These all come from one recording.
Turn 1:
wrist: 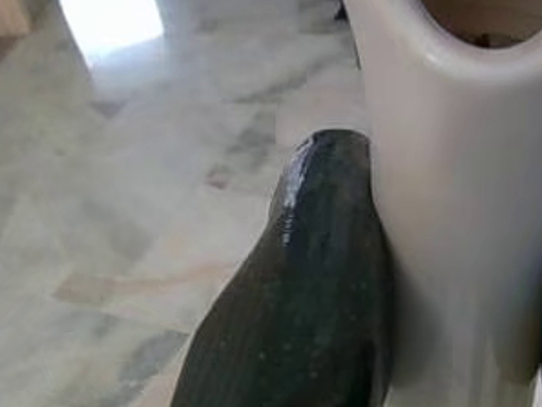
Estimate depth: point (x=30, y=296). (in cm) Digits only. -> 124.4
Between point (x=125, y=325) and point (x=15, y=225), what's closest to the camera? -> point (x=125, y=325)
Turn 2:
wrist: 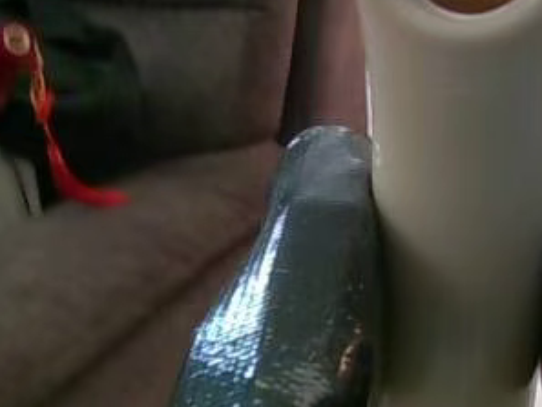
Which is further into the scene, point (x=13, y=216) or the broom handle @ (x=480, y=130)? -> point (x=13, y=216)
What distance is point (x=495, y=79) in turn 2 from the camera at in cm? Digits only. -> 6.1
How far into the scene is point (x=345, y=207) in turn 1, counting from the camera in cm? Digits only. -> 7.3
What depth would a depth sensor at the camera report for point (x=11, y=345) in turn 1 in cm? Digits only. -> 117.8
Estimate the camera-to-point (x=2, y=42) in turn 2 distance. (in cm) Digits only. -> 72.6
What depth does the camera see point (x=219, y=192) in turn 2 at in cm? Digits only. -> 86.9
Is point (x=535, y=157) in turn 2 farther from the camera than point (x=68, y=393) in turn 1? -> nope
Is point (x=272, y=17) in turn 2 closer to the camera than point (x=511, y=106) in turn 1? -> nope
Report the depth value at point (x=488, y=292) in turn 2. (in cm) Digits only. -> 7.5
